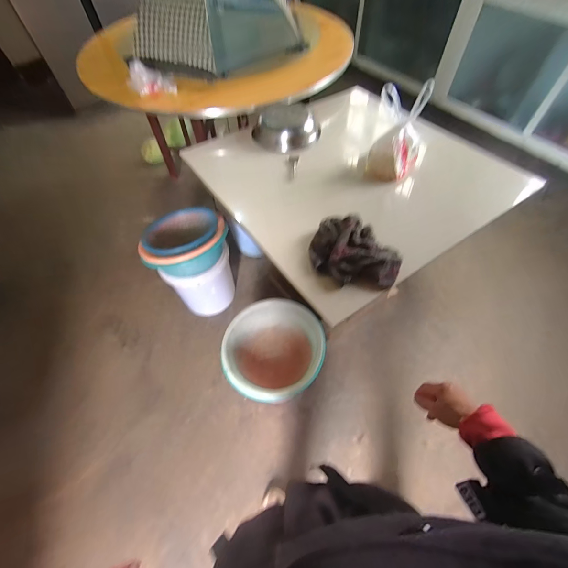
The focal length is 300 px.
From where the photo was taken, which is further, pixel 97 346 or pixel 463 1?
pixel 463 1

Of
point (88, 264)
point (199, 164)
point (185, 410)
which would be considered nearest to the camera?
point (199, 164)

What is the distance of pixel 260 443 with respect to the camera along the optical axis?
3.698ft

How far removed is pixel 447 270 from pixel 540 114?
1179mm

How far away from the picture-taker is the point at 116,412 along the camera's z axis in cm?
122.1

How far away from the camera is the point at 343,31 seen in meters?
1.312

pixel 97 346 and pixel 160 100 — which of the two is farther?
pixel 97 346

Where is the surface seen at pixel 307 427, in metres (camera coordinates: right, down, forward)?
(0.092, 0.556, 1.155)

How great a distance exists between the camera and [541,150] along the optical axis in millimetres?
1778

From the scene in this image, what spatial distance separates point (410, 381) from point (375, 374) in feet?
0.495

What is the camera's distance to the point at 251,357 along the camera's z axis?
41.25 inches

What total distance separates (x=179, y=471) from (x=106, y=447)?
0.312 meters

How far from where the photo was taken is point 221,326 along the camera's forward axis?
54.63 inches

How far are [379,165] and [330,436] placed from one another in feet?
3.211

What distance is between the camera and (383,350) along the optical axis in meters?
1.332

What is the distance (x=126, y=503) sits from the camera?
1048 mm

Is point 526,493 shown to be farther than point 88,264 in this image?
No

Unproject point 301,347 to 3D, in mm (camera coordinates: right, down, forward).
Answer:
(64, 234, 1090)

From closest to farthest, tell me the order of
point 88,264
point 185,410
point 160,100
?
point 160,100 → point 185,410 → point 88,264

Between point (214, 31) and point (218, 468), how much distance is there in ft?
6.317

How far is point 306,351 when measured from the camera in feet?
3.580

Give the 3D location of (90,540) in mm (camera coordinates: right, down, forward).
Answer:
(-650, 858, 996)

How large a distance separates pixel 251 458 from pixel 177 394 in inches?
15.88
